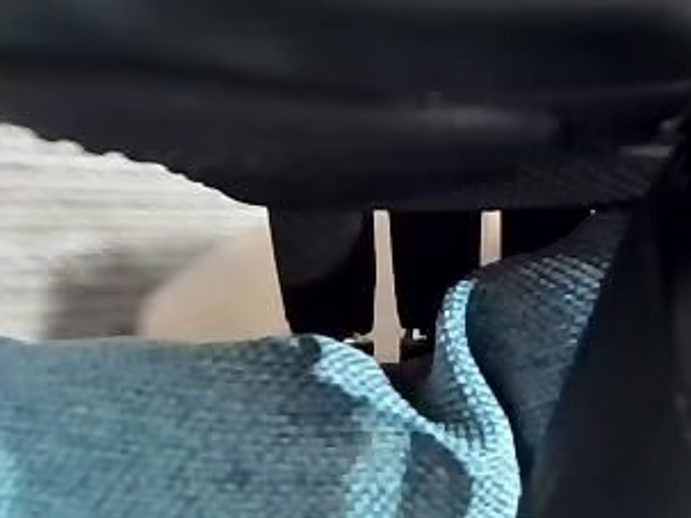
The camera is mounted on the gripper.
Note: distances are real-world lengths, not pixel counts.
Going straight from the spot at pixel x=628, y=400 to the spot at pixel x=644, y=418 covers 0.1 in.
The estimated distance from the spot at pixel x=354, y=23 to the spot at pixel x=133, y=128 is 1.0 in.
The distance from the camera to the spot at pixel x=644, y=418 is 2.8 in.
Of the spot at pixel x=354, y=23 and the spot at pixel x=425, y=201, the one nearer the lens is the spot at pixel x=354, y=23.
